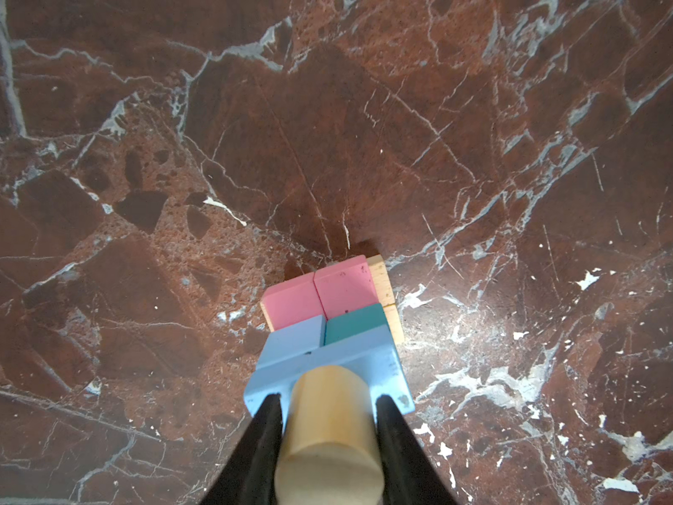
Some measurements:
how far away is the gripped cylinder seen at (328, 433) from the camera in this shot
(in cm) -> 7.7 cm
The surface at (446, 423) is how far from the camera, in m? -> 0.199 m
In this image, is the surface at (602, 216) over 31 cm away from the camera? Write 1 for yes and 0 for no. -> 0
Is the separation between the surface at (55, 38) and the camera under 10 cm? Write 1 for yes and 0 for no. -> 0
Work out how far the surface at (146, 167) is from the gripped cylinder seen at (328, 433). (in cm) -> 16.2 cm
